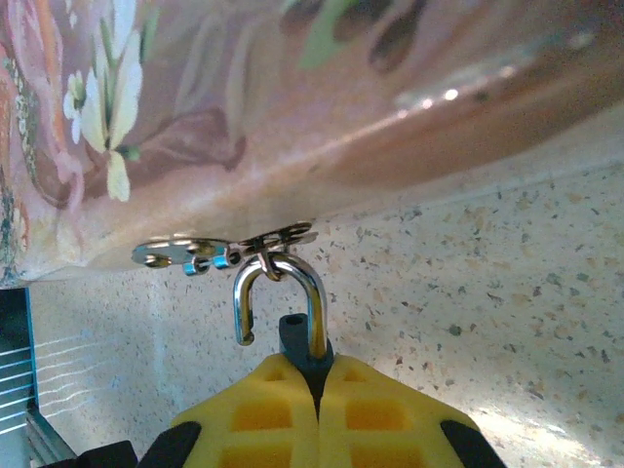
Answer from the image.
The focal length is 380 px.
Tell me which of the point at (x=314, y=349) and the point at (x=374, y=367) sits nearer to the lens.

point at (x=314, y=349)

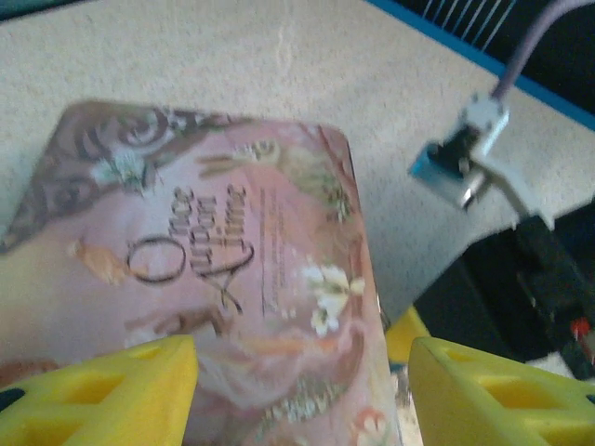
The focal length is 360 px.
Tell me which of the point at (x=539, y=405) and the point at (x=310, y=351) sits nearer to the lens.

point at (x=539, y=405)

